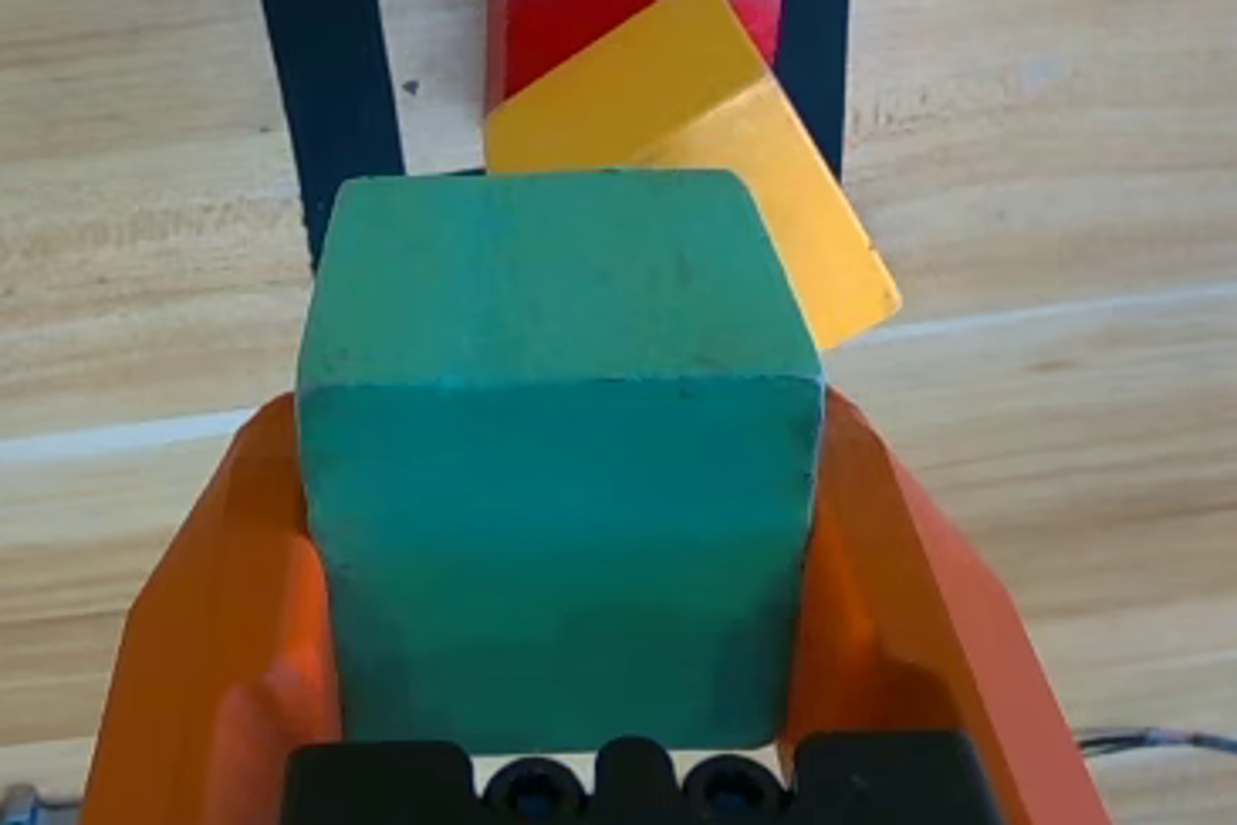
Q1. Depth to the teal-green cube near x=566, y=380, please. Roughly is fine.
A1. ~106 mm

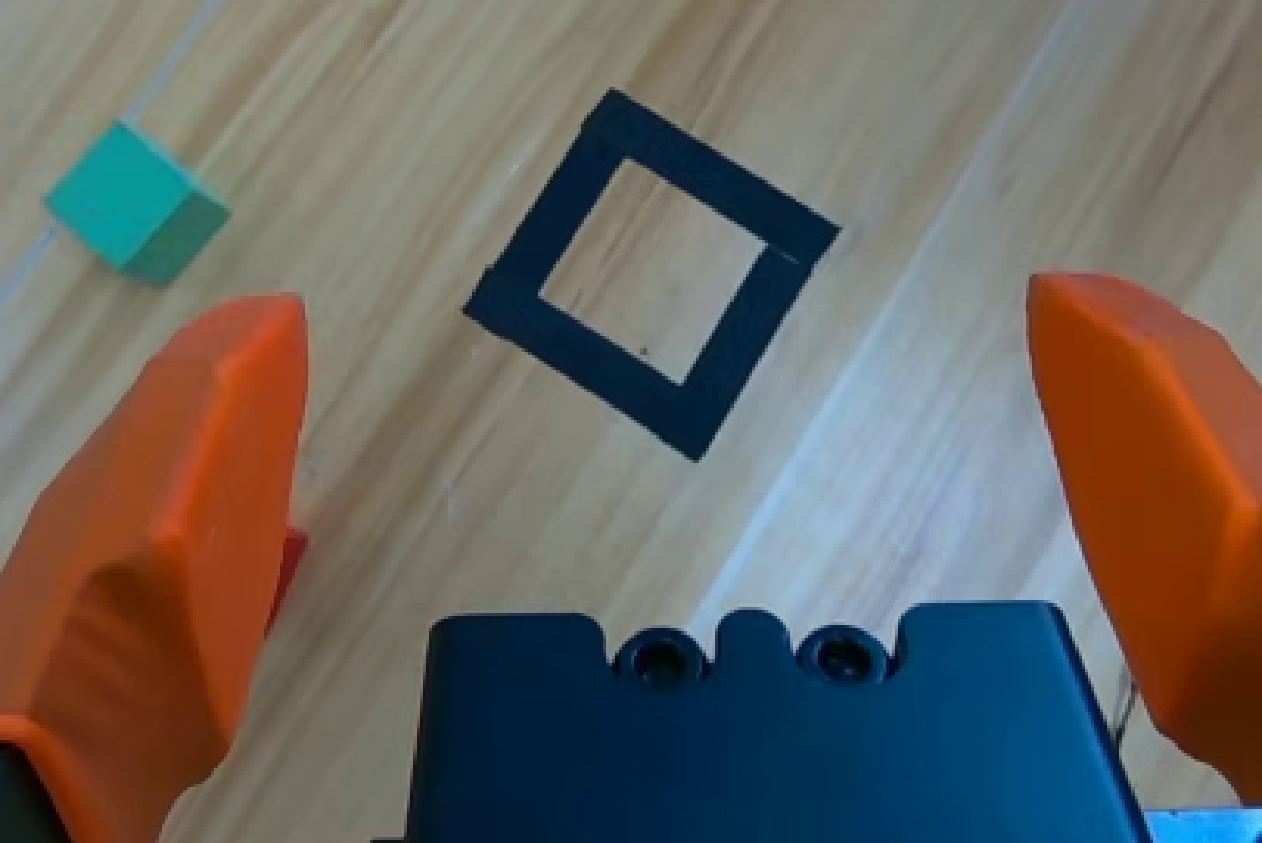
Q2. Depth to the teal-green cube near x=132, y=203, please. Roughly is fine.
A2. ~428 mm

